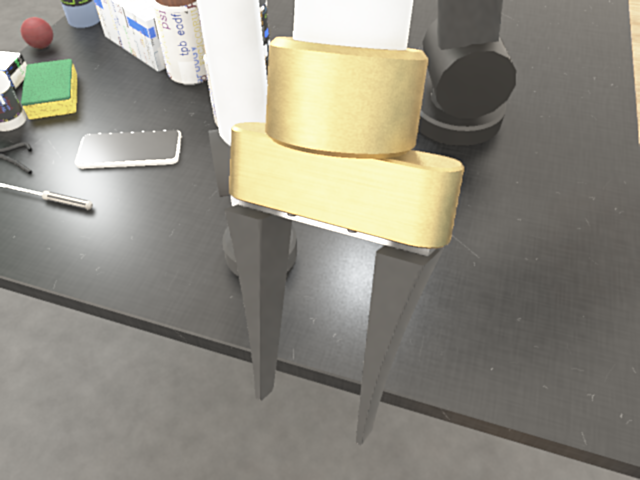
Would the sponge near [49, 89] be more than 1.6 m from the camera in this shot? True or false?
=> false
Pick the farther one: point [398, 427] or the phone near [129, 149].
=> point [398, 427]
Determine the distance from the phone near [129, 149] to the sponge near [49, 89]. Report lengths in meters.
=> roughly 0.183 m
